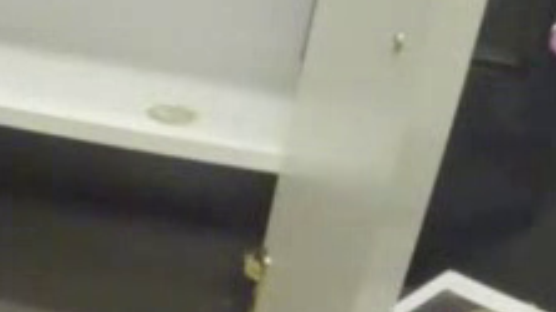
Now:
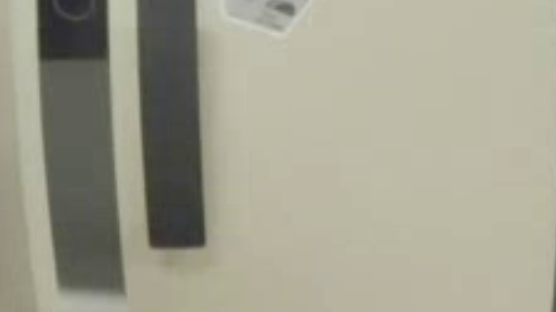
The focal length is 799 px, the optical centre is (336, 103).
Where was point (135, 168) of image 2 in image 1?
moved
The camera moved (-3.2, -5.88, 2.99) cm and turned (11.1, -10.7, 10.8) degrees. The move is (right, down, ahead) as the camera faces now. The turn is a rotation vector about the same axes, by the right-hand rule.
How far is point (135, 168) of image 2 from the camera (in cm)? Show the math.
In image 1: it moved, so can't triangulate
Depth: about 39.1 cm
